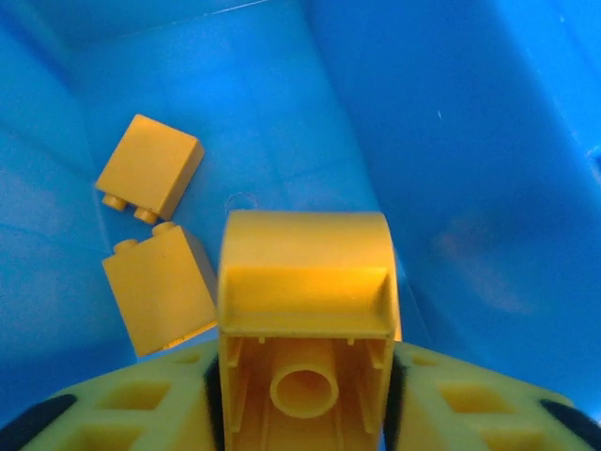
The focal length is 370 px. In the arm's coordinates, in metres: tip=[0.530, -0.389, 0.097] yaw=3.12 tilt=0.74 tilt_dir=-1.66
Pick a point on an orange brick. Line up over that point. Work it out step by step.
Orange brick: at (305, 283)
Where the gripper would land: (305, 359)
Gap right in the image ≈ -0.001 m
Gap up in the image ≈ 0.016 m
Image right, in the arm's axes = (cos(yaw), sin(yaw)) = (cos(3.12), sin(3.12)) = (-1.000, 0.022)
Image up, in the arm's axes = (-sin(yaw), cos(yaw)) = (-0.022, -1.000)
Move = gap right × image right + gap up × image up = -0.001 × (-1.000, 0.022) + 0.016 × (-0.022, -1.000) = (0.001, -0.016) m
Goal = tip + move = (0.530, -0.389) + (0.001, -0.016) = (0.531, -0.405) m
Distance to move = √(0.001² + (-0.016)²) = 0.016 m
Lined up already (within 0.02 m)? 0.016 < 0.02, so yes
